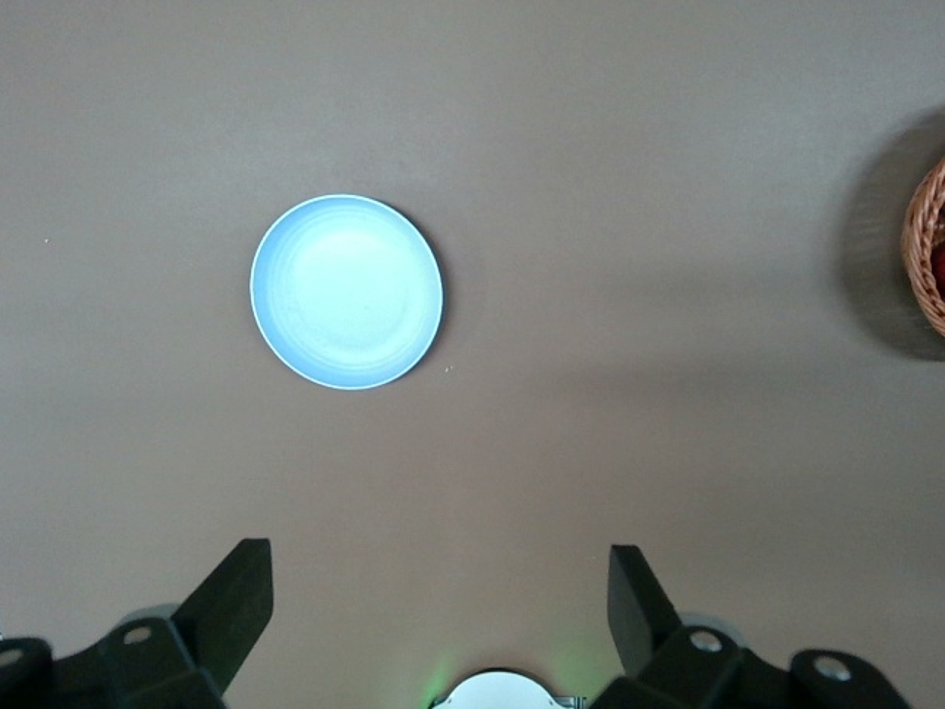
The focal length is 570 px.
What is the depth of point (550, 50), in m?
0.54
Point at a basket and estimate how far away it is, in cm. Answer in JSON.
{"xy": [923, 232], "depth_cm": 49.5}
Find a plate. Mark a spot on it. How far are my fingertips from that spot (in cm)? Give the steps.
Where the fingertips would meet: at (441, 577), depth ≈ 16.4 cm
Plate: at (346, 287), depth ≈ 59.9 cm
Ahead = object depth - fingertip depth = 59.9 - 16.4 = 43.5 cm
Right of the fingertips ≈ -12.7 cm
Down from the fingertips ≈ -13.9 cm
Total distance = √(ahead² + right² + down²) = √(43.5² + (-12.7)² + (-13.9)²) = 47.4 cm
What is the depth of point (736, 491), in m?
0.63
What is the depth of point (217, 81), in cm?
56.3
